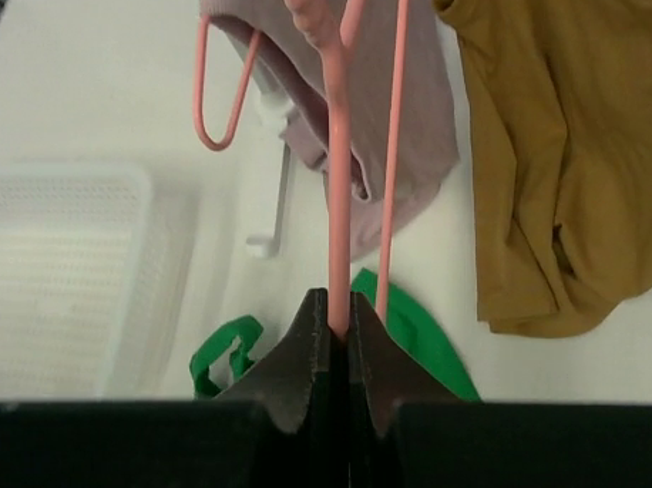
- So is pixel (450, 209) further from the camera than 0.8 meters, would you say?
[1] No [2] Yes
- 1
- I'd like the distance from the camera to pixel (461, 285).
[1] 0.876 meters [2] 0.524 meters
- 2
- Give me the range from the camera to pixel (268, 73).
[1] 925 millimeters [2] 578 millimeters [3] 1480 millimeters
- 2
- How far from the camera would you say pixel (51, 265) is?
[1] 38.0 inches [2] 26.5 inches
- 2
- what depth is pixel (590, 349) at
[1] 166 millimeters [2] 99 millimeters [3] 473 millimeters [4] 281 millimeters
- 3
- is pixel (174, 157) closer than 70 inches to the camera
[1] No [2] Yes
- 2
